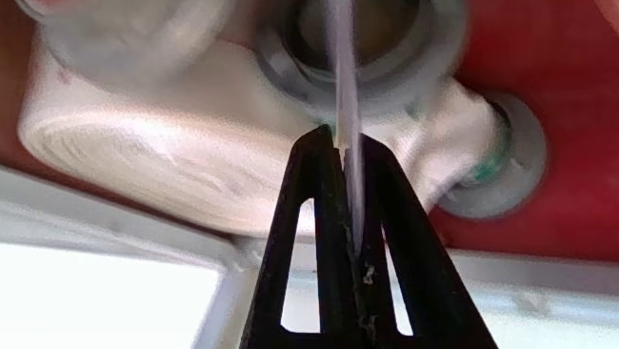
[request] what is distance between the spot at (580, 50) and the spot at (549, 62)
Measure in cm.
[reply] 2.8 centimeters
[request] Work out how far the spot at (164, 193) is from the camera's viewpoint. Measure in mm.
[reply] 459 millimeters
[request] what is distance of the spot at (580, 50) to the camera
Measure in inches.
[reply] 17.2 inches
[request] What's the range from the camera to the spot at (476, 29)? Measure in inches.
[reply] 16.6 inches
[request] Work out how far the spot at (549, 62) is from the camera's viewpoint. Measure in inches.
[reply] 18.1 inches
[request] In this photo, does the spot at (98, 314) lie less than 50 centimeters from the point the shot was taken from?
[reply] no
